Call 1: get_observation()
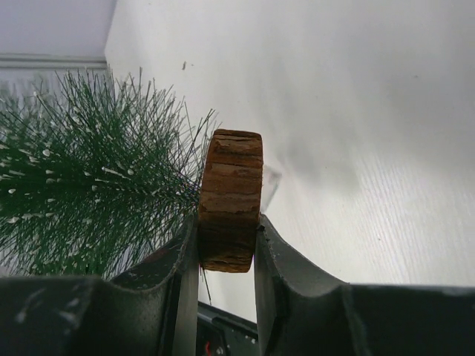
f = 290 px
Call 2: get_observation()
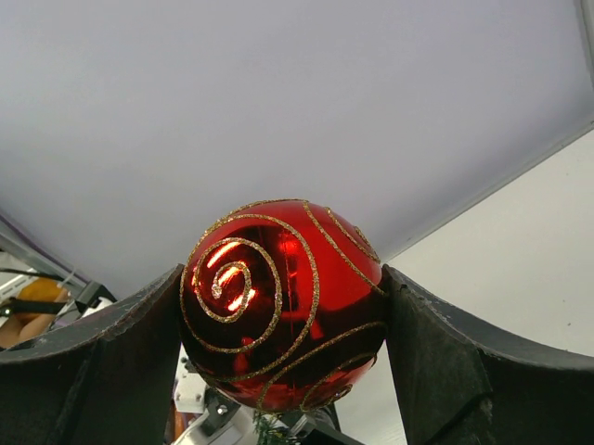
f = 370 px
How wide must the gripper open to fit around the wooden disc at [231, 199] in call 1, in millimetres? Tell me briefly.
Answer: roughly 26 mm
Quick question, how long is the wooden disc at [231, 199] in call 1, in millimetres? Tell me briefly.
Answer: close to 71 mm
